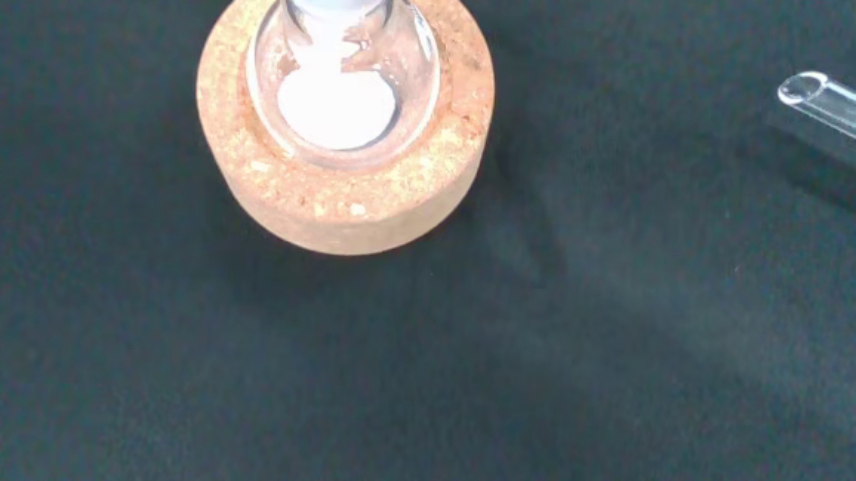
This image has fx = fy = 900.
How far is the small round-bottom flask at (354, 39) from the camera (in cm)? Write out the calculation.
Real size ≈ 4.7 cm
Edges: (253, 39), (434, 39)
Apparent size = 434 − 253 = 181 px
Distance from the camera = focal length × real size ÷ apparent size = 900 × 4.7 ÷ 181 = 23.4 cm
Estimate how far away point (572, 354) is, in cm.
24.8
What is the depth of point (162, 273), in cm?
25.3
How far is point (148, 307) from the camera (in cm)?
25.0
